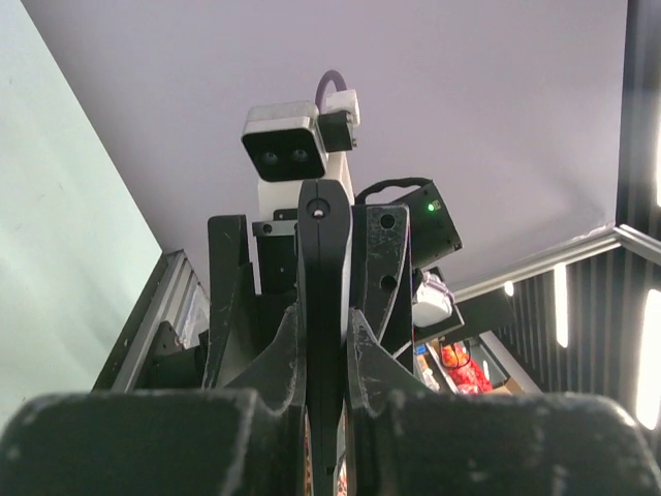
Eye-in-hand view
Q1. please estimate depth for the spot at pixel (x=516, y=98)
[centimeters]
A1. 73.9 centimeters from the camera.

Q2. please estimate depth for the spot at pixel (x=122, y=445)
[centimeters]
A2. 3.6 centimeters from the camera.

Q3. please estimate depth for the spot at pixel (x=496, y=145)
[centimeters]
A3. 77.7 centimeters from the camera.

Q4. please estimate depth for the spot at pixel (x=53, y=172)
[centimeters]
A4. 45.5 centimeters from the camera.

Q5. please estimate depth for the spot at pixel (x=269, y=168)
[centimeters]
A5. 24.4 centimeters from the camera.

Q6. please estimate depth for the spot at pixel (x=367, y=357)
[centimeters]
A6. 9.6 centimeters from the camera.

